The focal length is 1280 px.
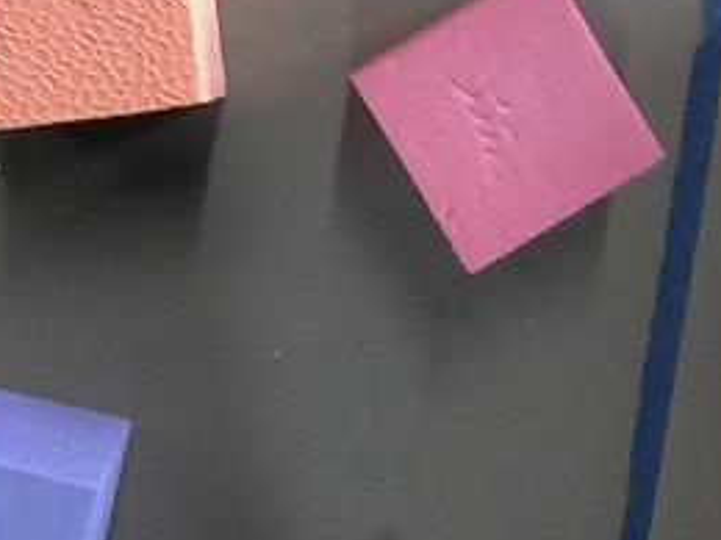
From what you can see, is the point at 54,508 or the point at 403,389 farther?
the point at 403,389

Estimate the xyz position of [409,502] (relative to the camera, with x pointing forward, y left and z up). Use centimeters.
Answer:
(41.5, -1.5, -7.3)

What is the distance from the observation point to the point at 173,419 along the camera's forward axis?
1.342ft

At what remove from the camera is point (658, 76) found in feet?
1.283

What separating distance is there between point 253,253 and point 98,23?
0.100 m

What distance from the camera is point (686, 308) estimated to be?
0.405 meters

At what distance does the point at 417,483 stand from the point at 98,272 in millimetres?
120

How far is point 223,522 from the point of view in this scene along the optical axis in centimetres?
41.5

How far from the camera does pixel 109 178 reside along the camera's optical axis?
39.5 cm

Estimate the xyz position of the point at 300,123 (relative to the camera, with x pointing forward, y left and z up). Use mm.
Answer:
(392, 18, 45)

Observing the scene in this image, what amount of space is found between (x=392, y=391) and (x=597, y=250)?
0.077 metres

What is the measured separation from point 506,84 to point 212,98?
0.273ft

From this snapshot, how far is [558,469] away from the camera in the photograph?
0.413 meters

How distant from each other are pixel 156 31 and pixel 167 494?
0.520 ft

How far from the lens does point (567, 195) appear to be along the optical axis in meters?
0.340

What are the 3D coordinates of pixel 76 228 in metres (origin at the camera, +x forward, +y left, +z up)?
(0.397, 0.089, 0.013)

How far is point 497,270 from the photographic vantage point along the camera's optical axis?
1.317 feet

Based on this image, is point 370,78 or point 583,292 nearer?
point 370,78

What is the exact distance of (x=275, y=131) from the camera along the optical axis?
39.3 cm
